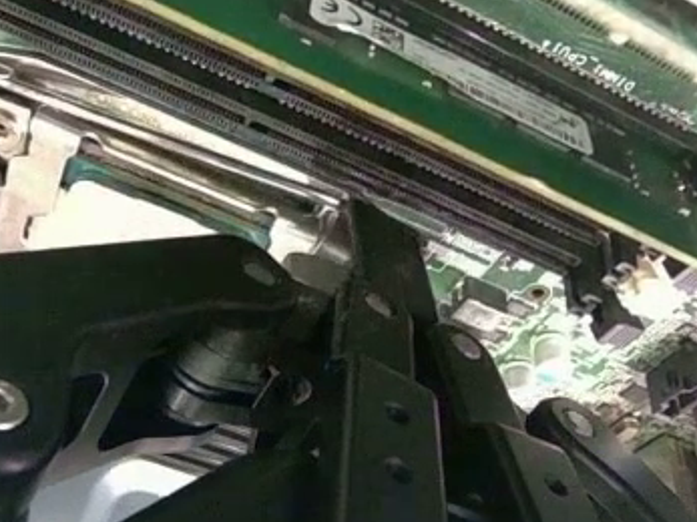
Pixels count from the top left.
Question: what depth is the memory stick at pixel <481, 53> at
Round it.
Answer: I'd estimate 13 centimetres.

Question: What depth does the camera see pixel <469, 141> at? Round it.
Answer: I'd estimate 11 centimetres.

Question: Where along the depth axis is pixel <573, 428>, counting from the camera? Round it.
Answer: It's roughly 12 centimetres from the lens.

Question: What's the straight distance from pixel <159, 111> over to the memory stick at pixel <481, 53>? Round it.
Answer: It comes to 6 centimetres.

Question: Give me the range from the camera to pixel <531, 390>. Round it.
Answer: It's 20 centimetres away.

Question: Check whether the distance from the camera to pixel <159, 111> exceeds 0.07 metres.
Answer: Yes

